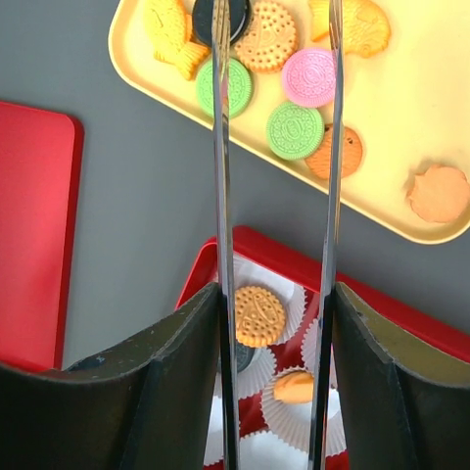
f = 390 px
With respect to the picture, does the black cookie seen at (239, 23) head down or up to reach the paper cup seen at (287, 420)?
A: up B: down
B: down
From the black cookie seen at (239, 23), is the gripper toward the left or right edge of the image?
A: right B: left
A: right
To get the red lid over to the paper cup, would it have to go right or left in the image?
A: right B: left
A: right
